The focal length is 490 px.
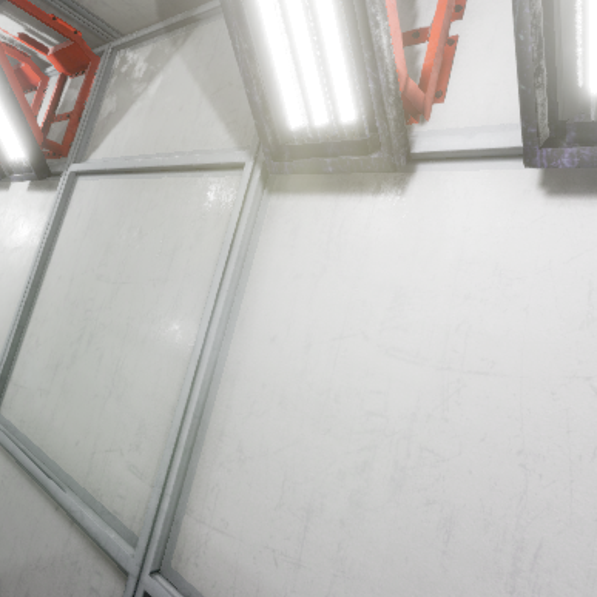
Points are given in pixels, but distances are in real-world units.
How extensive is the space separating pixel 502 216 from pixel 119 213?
2.28 metres

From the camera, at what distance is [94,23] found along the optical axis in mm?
3390

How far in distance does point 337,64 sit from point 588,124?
2.53 ft

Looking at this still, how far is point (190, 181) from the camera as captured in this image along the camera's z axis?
2.62 m

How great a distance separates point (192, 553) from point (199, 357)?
0.76m

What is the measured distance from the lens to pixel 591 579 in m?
1.30

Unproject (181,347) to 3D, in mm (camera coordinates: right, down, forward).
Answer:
(-569, 225, 2361)

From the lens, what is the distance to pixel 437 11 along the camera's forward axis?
181 centimetres

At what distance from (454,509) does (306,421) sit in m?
0.56

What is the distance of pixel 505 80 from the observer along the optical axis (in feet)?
5.46

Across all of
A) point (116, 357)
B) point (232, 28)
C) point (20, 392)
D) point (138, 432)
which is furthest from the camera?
point (20, 392)

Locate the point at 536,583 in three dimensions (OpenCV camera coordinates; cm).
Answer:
(58, 70, 136)

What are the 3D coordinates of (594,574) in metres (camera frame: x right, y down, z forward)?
(0.69, 0.64, 1.30)

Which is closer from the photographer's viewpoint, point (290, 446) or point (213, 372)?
point (290, 446)

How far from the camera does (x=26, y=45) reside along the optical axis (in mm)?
4081

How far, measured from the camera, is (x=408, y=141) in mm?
1710

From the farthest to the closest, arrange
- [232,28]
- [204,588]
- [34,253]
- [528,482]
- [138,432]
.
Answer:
1. [34,253]
2. [138,432]
3. [204,588]
4. [232,28]
5. [528,482]

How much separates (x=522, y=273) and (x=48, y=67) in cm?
479

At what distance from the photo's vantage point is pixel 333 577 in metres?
1.68

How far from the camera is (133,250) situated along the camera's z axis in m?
2.80

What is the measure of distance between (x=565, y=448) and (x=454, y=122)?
108 cm

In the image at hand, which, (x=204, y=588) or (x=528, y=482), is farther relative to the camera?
(x=204, y=588)
